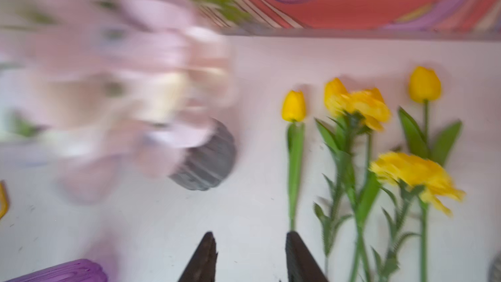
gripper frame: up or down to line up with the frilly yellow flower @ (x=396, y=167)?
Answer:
Down.
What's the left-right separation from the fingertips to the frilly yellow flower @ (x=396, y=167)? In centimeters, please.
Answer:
15.2 cm to the right.
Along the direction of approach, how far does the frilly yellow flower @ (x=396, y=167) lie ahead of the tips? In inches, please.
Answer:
4.9 in.
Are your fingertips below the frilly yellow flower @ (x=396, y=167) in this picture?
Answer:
Yes.
